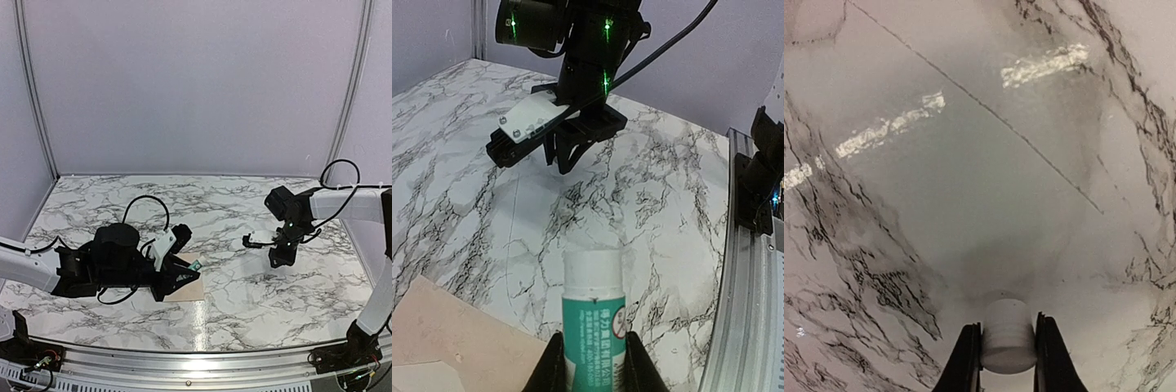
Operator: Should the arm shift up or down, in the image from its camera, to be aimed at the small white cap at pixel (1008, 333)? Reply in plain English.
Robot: To face the small white cap at pixel (1008, 333) head-on, the arm should shift in its camera frame up.
